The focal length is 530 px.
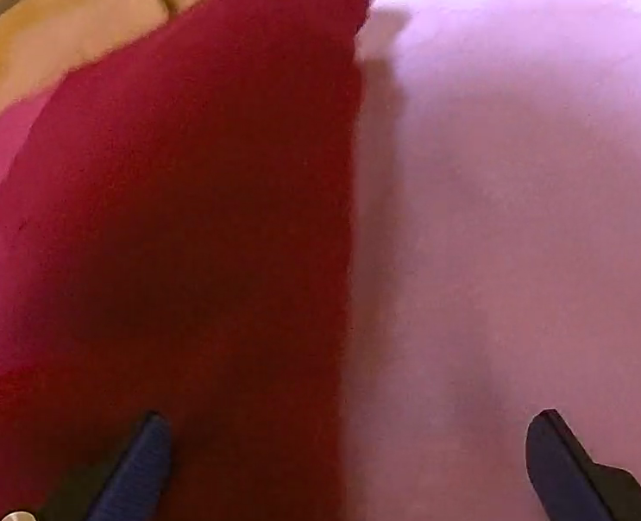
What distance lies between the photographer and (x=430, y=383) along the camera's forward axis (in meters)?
0.143

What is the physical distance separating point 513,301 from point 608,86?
0.128m

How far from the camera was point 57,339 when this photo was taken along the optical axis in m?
0.153

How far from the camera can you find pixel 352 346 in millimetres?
162

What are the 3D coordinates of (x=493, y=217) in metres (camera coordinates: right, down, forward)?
(0.059, -0.015, 0.177)

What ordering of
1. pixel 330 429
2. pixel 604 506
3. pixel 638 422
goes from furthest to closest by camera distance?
1. pixel 330 429
2. pixel 638 422
3. pixel 604 506

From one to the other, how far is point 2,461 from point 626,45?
315 millimetres

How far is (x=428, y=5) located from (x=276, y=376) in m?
0.291

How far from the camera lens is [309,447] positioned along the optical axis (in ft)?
0.428

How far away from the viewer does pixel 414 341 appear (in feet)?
0.507

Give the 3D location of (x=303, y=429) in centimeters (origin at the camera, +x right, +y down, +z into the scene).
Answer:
(-0.5, 4.3, 13.3)

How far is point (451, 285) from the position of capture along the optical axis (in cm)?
16.4

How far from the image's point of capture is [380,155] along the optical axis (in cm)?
22.3

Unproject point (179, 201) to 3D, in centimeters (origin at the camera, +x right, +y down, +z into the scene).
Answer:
(-4.6, -1.9, 17.0)

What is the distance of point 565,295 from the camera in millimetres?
146

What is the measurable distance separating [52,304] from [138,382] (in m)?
0.047

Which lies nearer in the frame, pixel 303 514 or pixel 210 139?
pixel 303 514

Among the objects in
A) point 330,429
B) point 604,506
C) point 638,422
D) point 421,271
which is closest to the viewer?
point 604,506

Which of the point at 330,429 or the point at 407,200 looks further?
the point at 407,200

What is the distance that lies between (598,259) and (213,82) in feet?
0.501

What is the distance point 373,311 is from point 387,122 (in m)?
0.109

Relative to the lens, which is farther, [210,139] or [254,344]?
[210,139]

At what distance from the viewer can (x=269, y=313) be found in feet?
0.494
